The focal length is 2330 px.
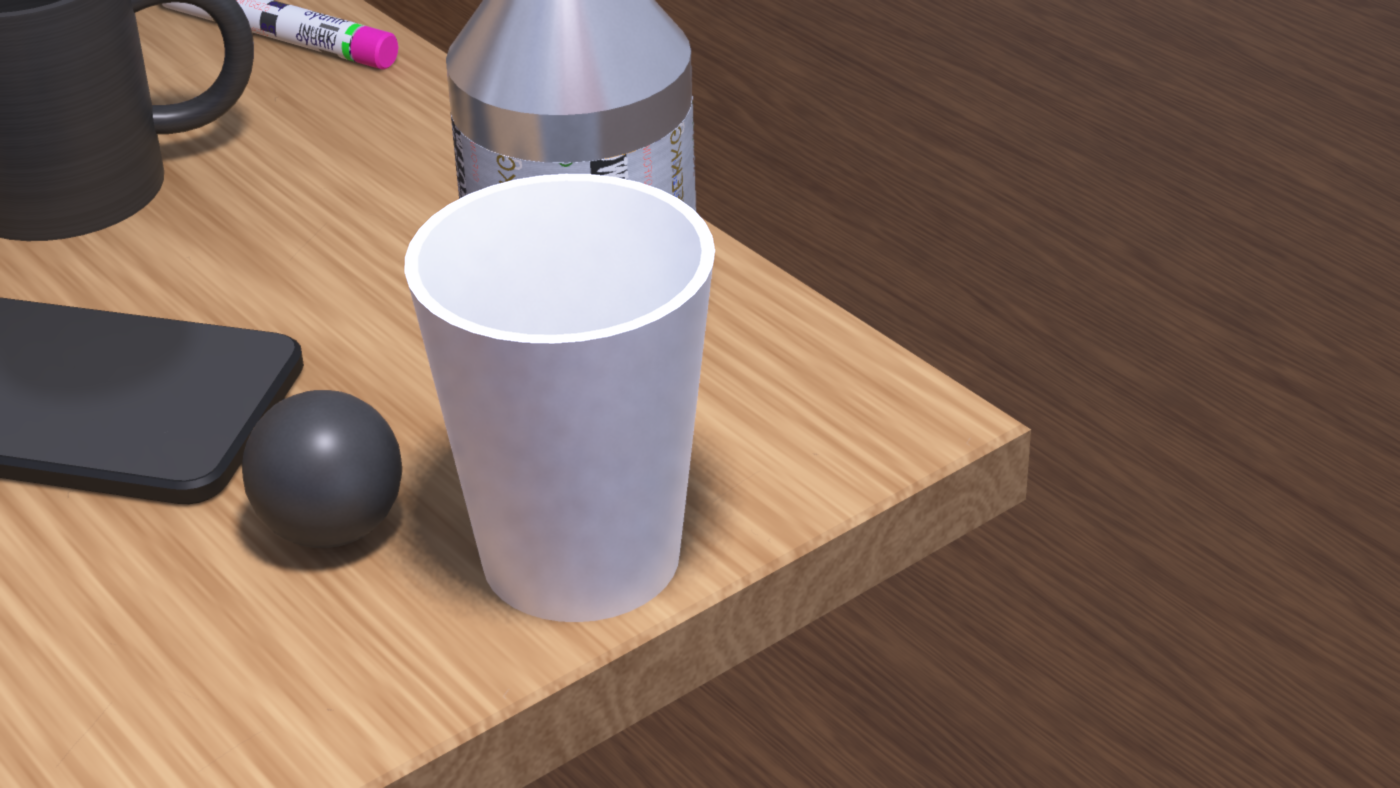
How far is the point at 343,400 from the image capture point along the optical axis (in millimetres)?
621

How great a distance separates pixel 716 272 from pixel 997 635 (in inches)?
44.66

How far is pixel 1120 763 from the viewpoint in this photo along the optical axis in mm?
1714

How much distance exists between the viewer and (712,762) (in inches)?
67.89

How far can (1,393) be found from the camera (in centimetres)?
68.4

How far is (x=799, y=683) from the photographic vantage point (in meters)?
1.790

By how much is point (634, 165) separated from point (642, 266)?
0.039 m

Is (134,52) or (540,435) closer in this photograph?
(540,435)

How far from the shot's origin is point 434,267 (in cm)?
58.6

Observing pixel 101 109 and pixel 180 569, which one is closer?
pixel 180 569

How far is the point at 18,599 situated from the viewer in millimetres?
622

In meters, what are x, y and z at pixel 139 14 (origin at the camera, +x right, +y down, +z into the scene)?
(-0.216, -0.146, 0.897)

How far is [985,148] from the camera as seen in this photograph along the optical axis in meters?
2.434

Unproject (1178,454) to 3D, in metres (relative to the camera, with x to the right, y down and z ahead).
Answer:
(0.413, 0.052, 2.009)

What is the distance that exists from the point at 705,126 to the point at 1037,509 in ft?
2.335

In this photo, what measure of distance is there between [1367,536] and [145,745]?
150.5 cm

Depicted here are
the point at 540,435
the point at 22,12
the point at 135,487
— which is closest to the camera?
the point at 540,435
